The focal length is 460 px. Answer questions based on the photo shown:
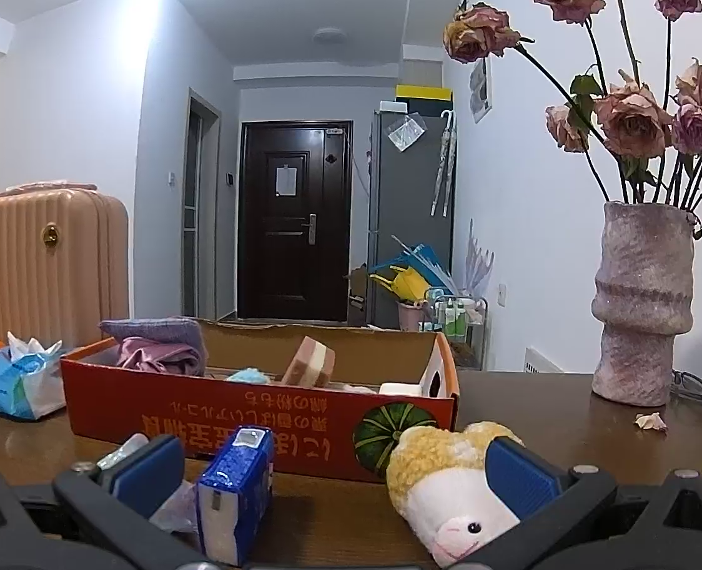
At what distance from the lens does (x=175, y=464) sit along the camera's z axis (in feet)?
0.38

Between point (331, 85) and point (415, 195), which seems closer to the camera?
point (415, 195)

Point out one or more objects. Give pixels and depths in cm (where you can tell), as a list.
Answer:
- red cardboard box (236,417)
- small blue packet (236,495): 20.2 cm

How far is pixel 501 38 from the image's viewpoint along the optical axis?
37.6 cm

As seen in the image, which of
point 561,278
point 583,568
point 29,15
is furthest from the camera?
point 29,15

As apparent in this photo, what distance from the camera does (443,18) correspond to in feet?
9.57

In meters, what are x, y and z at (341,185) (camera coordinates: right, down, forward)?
(-0.089, -1.024, 4.696)

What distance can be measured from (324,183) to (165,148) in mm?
2004

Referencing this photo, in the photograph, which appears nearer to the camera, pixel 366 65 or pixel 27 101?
pixel 27 101

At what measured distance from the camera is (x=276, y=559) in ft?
0.72

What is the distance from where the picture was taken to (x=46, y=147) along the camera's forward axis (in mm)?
2529

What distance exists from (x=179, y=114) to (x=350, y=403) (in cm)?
342.5

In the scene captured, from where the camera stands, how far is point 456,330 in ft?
6.40

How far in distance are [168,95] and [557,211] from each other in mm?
2740

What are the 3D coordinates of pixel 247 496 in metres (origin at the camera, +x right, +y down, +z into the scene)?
(-0.053, 0.106, 0.214)

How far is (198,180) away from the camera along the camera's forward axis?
392.1 centimetres

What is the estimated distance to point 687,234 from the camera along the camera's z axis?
0.43m

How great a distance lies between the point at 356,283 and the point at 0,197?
153.31 inches
